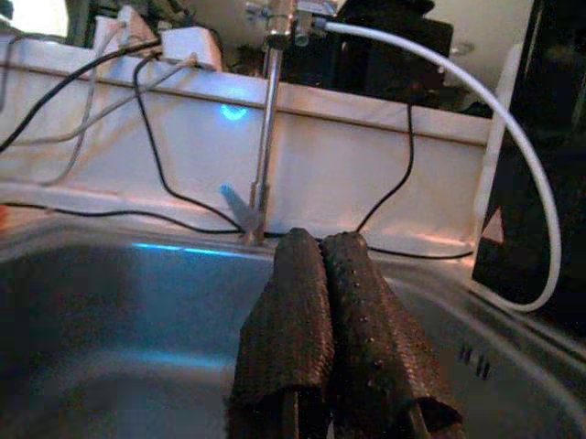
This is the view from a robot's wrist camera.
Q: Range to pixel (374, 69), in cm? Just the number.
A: 57.7
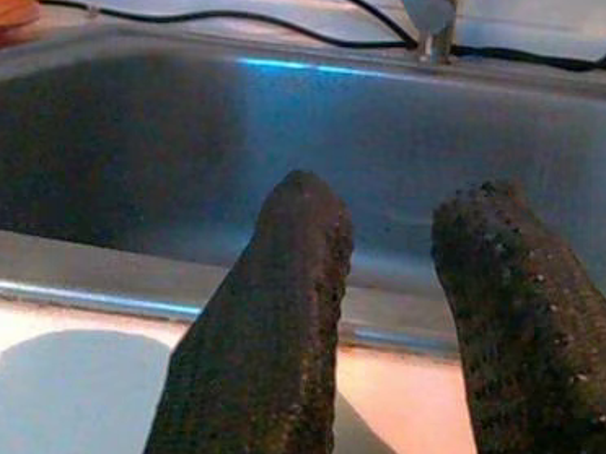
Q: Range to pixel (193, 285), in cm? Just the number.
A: 14.9
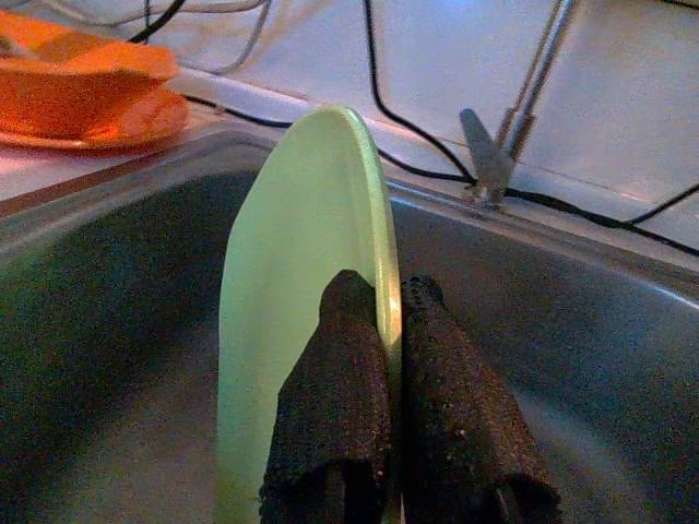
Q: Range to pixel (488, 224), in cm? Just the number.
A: 38.0
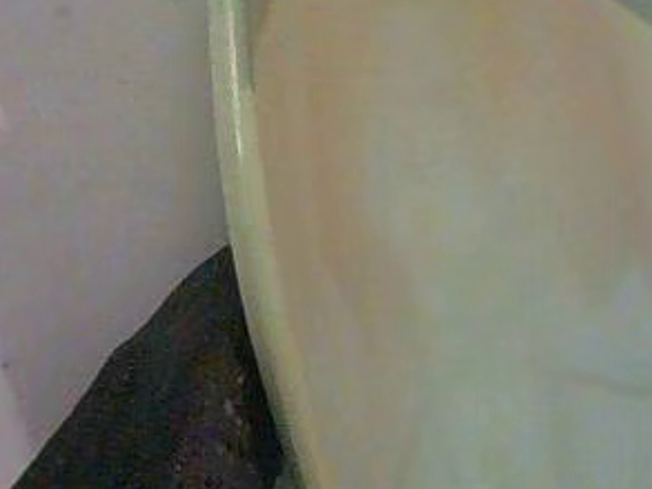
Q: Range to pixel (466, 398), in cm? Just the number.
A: 13.5
